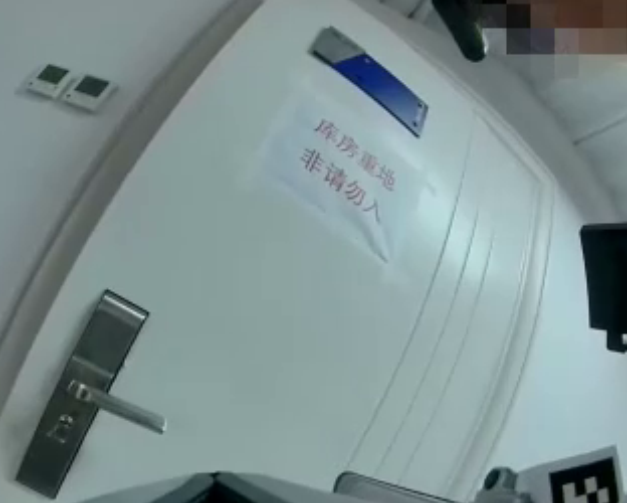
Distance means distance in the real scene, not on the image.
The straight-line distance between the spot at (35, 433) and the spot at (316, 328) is 466mm.
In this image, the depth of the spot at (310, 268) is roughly 506mm.
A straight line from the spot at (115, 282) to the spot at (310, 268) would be 302mm long.
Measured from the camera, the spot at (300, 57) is 592mm away.
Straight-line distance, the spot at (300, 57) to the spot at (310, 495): 687mm.
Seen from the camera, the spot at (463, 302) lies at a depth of 689mm.
